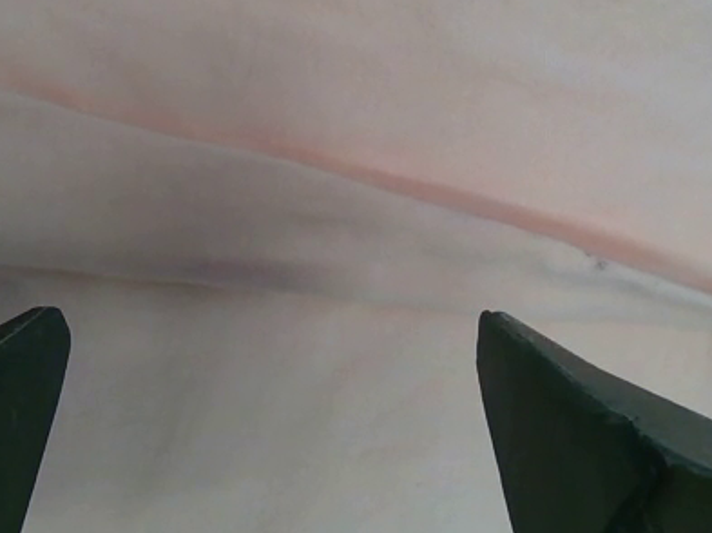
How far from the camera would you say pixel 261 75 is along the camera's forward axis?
7.01 inches

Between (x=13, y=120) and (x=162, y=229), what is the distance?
44mm

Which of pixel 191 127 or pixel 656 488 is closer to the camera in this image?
pixel 656 488

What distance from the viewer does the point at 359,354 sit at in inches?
8.58

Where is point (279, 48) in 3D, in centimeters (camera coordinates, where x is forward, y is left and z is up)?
(17.8, 2.0, 5.7)

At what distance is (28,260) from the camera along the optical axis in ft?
0.542

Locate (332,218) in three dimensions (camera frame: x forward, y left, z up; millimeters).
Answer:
(200, 7, 14)

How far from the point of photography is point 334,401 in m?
0.219

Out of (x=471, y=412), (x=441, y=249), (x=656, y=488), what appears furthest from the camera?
(x=471, y=412)

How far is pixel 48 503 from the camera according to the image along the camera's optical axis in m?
0.185

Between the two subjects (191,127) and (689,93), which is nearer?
(191,127)

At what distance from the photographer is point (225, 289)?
191 mm

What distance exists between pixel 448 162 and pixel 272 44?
0.216ft

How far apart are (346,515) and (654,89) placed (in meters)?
0.176

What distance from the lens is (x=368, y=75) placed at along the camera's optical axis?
192 millimetres

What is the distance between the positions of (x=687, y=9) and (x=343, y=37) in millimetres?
130

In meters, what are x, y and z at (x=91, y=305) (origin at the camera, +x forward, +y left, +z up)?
(0.176, 0.067, -0.010)

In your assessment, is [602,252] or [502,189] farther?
[602,252]

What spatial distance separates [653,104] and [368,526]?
172 mm

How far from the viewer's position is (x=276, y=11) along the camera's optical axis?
0.574 ft

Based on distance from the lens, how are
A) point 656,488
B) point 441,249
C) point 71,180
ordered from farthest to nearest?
point 441,249 → point 71,180 → point 656,488

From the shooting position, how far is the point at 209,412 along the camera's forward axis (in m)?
0.200
